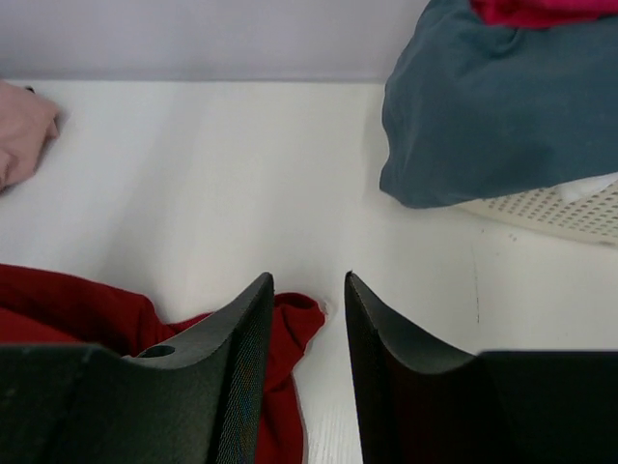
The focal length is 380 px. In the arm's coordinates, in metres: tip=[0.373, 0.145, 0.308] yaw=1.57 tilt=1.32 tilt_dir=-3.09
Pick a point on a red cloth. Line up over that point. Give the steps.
Red cloth: pixel (550, 16)
Going straight down, the gripper lands at: (364, 358)
Error right in the picture ≈ 0.173 m
Error up in the picture ≈ 0.227 m
Picture right, in the arm's axes = (cos(yaw), sin(yaw)) = (cos(1.57), sin(1.57)) = (0.001, 1.000)
Picture up, in the arm's axes = (-sin(yaw), cos(yaw)) = (-1.000, 0.001)
Move = error right · picture right + error up · picture up = 0.173 · (0.001, 1.000) + 0.227 · (-1.000, 0.001) = (-0.227, 0.173) m
Goal = tip + move = (0.373, 0.145) + (-0.227, 0.173) = (0.146, 0.318) m
Distance to move = √((-0.227)² + 0.173²) = 0.285 m
Lined up before the move (within 0.02 m)? 0.285 ≥ 0.02, so no
